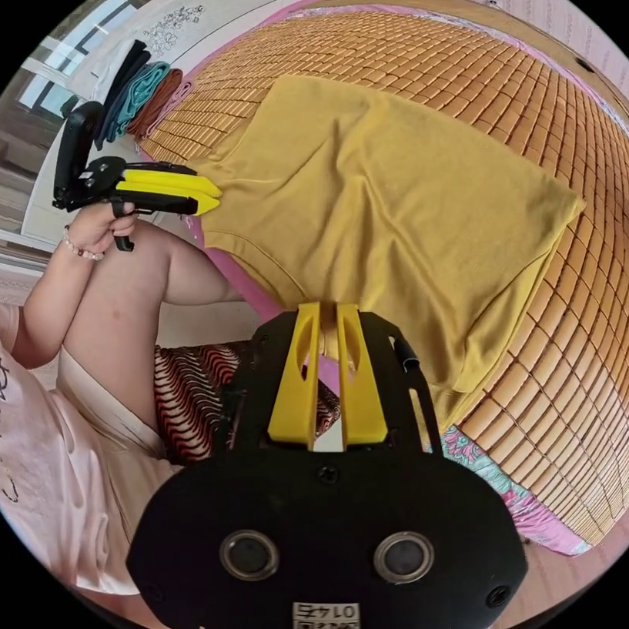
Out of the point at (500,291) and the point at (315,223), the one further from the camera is the point at (315,223).
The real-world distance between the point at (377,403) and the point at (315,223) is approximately 181 millimeters.
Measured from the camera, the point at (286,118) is 232 millimeters away.
